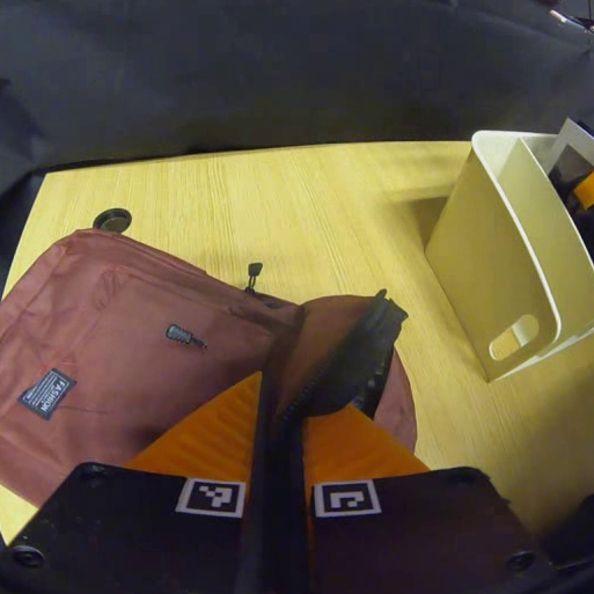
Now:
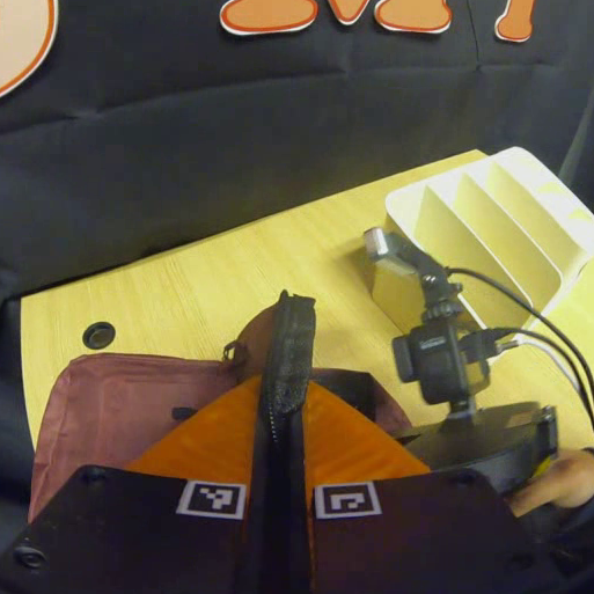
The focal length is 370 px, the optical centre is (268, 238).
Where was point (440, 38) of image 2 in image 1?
[556, 5]
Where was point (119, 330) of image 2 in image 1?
[137, 221]
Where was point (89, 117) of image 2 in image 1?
out of view
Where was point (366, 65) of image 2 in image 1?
[474, 6]
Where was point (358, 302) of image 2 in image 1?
[406, 250]
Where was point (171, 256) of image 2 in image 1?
[218, 161]
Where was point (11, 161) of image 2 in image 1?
[72, 21]
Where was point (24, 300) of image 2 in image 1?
[49, 176]
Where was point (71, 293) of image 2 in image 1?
[99, 176]
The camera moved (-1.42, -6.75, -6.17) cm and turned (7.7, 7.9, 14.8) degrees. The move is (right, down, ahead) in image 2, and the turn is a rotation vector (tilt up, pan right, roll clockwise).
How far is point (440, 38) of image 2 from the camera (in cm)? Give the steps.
Match in image 1: (556, 5)
Lens distortion: too large to triangulate
Depth ≈ 49.9 cm
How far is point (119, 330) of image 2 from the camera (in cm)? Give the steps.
Match in image 1: (137, 221)
Lens distortion: too large to triangulate
Depth ≈ 54.3 cm
